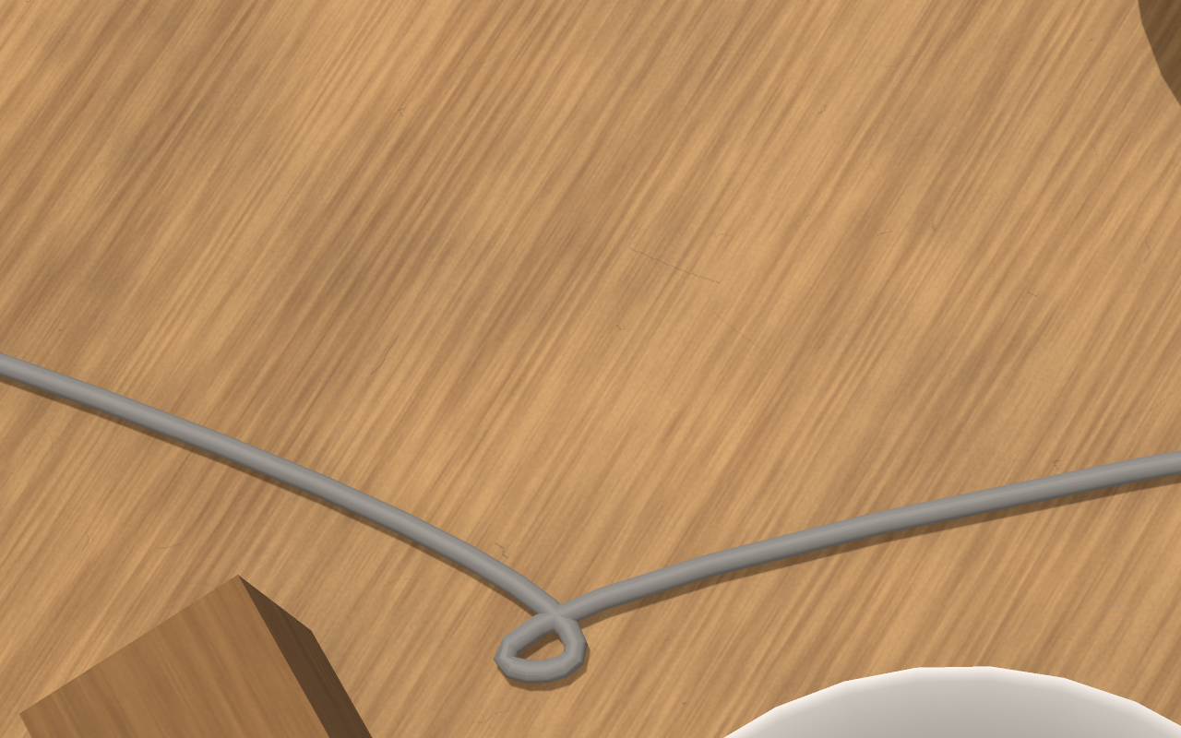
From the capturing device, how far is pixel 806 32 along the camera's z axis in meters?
0.632

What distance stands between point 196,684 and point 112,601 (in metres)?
0.070

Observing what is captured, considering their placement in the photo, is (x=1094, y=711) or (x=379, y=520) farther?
(x=379, y=520)

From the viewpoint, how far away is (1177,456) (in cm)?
58.3

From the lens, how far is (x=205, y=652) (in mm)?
562

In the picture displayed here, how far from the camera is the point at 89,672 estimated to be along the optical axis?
1.854 ft

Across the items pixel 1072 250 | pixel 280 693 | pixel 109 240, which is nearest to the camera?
pixel 280 693

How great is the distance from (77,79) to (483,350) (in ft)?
0.397

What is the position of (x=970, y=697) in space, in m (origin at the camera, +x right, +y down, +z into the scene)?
(0.075, 0.065, 0.566)

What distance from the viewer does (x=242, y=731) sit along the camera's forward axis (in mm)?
555

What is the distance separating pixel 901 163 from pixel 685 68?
54 millimetres

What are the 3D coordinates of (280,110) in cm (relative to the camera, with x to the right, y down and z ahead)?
(-7.0, -5.9, 65.2)

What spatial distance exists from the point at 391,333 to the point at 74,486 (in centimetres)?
7.8

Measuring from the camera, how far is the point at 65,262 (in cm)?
65.1

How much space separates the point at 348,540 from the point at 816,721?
11.3 centimetres

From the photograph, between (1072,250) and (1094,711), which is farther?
(1072,250)

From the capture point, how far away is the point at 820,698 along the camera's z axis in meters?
0.570

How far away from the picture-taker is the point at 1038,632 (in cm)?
58.2

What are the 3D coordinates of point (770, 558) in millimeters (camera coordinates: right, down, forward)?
(37, 39, 594)

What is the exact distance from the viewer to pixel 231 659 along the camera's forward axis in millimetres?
560

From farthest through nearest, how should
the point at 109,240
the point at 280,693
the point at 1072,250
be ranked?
the point at 109,240
the point at 1072,250
the point at 280,693

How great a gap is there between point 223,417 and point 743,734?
5.53 inches
